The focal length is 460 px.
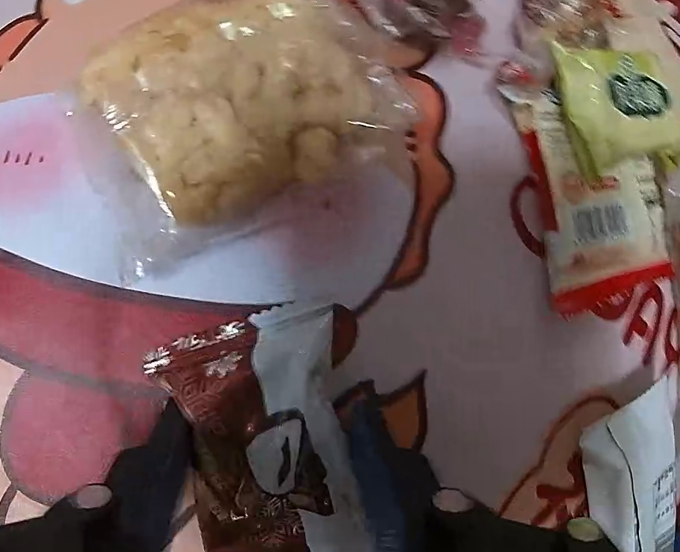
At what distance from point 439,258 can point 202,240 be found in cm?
7.1

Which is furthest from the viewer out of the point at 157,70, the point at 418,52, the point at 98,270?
the point at 418,52

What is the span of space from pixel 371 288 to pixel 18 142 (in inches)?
4.85

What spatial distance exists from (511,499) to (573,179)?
10.7 cm

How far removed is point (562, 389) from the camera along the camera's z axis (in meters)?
0.14

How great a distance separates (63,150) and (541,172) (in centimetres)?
15.4

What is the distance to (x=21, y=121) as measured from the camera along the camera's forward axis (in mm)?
119

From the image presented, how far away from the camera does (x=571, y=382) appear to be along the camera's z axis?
146mm

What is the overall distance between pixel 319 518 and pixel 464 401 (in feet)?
0.19

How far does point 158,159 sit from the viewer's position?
0.10 m

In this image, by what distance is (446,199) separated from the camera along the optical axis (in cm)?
14.3

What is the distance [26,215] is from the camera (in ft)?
0.38

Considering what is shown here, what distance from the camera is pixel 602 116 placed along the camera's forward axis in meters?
0.12

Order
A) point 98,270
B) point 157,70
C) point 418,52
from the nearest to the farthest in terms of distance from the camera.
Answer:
point 157,70
point 98,270
point 418,52

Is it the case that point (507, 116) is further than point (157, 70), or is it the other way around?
point (507, 116)

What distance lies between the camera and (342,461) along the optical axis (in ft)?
0.36

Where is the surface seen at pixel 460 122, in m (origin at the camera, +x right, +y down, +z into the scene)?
(0.042, -0.052, 0.147)

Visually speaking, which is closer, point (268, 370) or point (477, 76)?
point (268, 370)

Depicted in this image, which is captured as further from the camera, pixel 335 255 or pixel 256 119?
pixel 335 255

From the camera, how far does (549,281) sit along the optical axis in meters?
0.15

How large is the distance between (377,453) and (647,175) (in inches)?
5.60

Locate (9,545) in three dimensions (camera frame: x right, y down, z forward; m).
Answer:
(-0.057, 0.049, 0.056)

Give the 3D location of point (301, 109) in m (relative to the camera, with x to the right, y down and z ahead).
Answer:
(-0.009, -0.043, 0.112)
